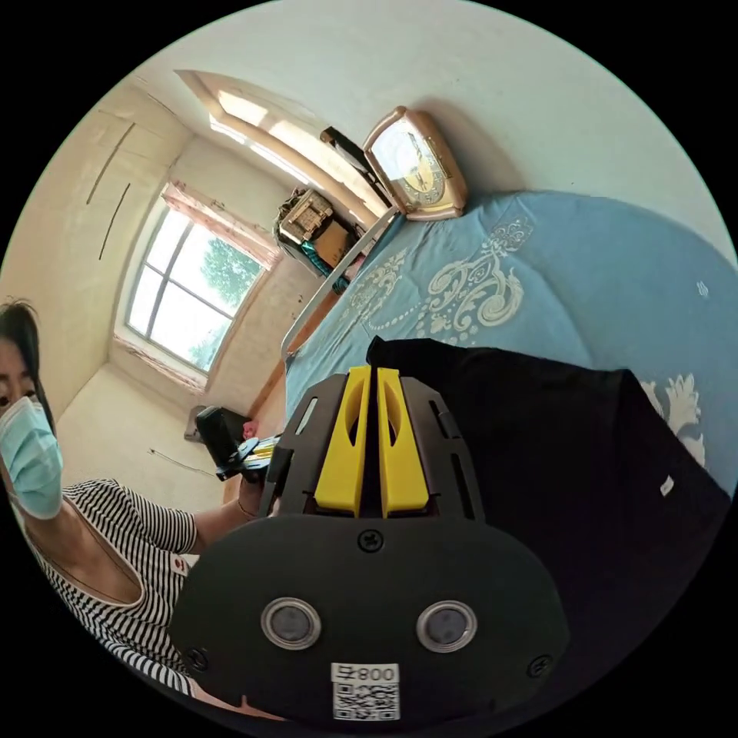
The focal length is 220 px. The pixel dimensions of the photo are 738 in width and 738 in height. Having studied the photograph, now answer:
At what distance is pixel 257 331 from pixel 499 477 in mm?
4025

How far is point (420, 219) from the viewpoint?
0.756 metres

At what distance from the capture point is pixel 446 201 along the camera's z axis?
57.3 cm

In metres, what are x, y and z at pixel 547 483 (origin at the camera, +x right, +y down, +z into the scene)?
(0.198, 0.122, 0.176)

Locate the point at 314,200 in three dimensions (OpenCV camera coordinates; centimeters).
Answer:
(-62.8, -188.5, 182.7)

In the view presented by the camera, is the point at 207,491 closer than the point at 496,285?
No

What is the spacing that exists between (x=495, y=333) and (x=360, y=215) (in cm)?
215.3

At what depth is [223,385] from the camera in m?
3.727

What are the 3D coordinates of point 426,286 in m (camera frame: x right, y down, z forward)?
(0.148, -0.245, 0.552)

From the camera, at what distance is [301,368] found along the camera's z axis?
0.990 m

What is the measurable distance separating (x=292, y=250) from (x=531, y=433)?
2.941 m

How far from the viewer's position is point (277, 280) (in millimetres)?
3095

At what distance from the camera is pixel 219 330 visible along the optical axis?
335.5 cm

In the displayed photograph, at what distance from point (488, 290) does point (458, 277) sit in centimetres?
11.2

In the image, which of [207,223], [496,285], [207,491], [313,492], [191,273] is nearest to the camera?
[313,492]

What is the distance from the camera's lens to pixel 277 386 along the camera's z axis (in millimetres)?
3871

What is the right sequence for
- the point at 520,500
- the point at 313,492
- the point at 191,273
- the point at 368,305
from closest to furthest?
1. the point at 313,492
2. the point at 520,500
3. the point at 368,305
4. the point at 191,273

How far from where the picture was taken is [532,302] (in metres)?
0.290

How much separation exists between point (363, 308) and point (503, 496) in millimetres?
732

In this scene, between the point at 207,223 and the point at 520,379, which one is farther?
the point at 207,223

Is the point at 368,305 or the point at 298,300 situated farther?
the point at 298,300

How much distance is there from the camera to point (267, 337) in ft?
11.763

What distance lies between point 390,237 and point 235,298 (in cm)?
336.5
